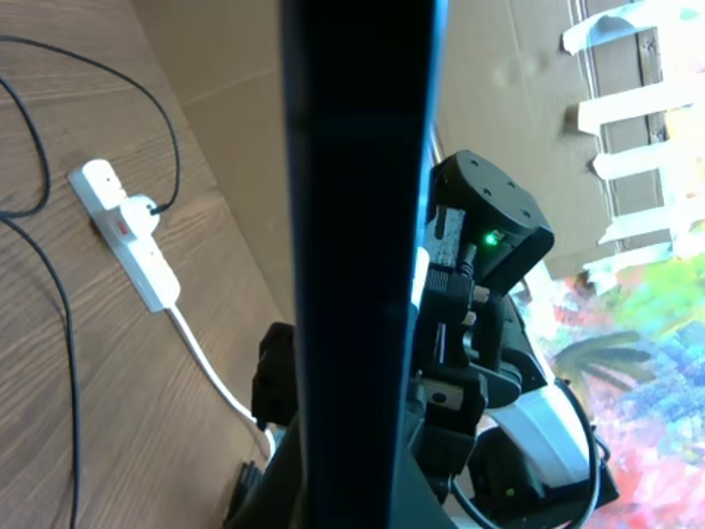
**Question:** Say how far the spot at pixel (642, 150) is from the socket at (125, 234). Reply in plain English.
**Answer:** Roughly 92.4 cm.

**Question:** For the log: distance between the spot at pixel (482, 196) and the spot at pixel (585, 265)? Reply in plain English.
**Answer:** Best guess: 90.8 cm.

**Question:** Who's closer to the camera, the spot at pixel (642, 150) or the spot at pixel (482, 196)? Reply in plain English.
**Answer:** The closer one is the spot at pixel (482, 196).

